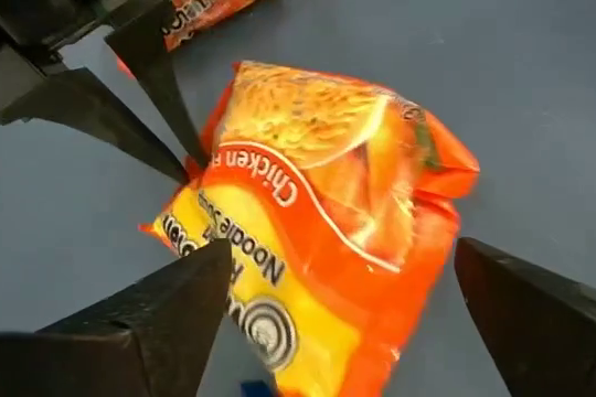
Operator: Quick check: fingertips to the orange Maruchan noodle packet at 338,171, along the approach axis, how far?
Robot: 1.7 cm
Operator: In tool terms, how much left/right and up/down until the tool tip points at the orange Maruchan noodle packet at 338,171?
Robot: Left 0.4 cm and up 2.2 cm
